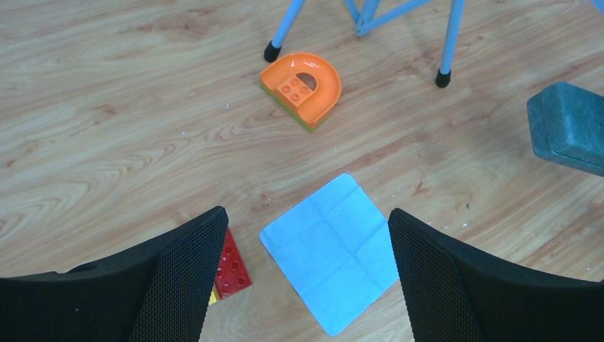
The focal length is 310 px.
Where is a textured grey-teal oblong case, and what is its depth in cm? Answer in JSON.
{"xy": [570, 127], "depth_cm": 26.3}
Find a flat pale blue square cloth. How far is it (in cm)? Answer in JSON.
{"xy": [331, 249], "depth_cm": 35.1}
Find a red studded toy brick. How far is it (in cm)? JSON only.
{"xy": [232, 267], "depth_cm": 31.0}
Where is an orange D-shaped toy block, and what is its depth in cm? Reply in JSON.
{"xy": [303, 89], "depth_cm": 38.5}
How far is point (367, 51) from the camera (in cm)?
45.5
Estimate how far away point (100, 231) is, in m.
0.330
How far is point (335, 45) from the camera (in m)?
0.452
